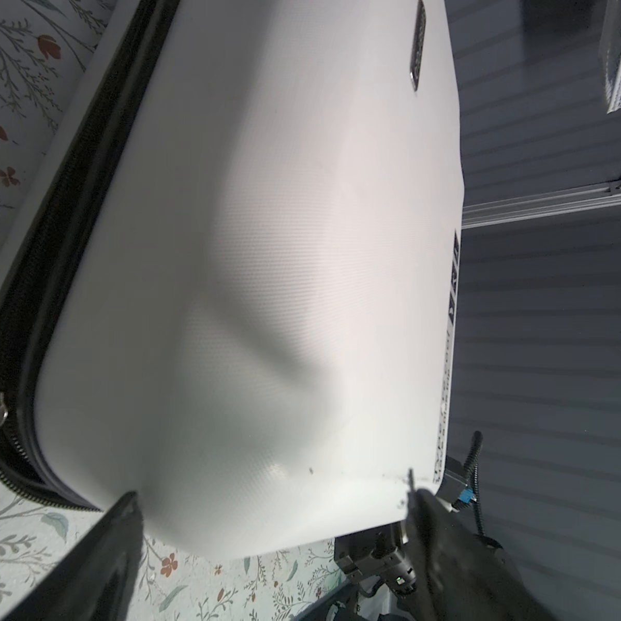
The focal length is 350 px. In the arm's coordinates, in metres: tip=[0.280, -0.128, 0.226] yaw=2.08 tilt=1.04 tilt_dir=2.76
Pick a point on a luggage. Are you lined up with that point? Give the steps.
Luggage: at (265, 238)
Where the gripper would land if lowered vertically: (1, 421)
Offset right in the image ≈ -0.008 m (measured parallel to the ground, though from here the point appears right of the landing spot)
Offset up in the image ≈ 0.068 m
Image right, in the arm's axes = (cos(yaw), sin(yaw)) = (cos(2.08), sin(2.08)) = (-0.487, 0.873)
Image up, in the arm's axes = (-sin(yaw), cos(yaw)) = (-0.873, -0.487)
Move = offset right × image right + offset up × image up = -0.008 × (-0.487, 0.873) + 0.068 × (-0.873, -0.487) = (-0.055, -0.040) m
Target = tip + move = (0.280, -0.128) + (-0.055, -0.040) = (0.225, -0.168) m
Distance to move = √((-0.055)² + (-0.040)²) = 0.068 m
Lined up (within 0.02 m)? 0.068 ≥ 0.02, so no
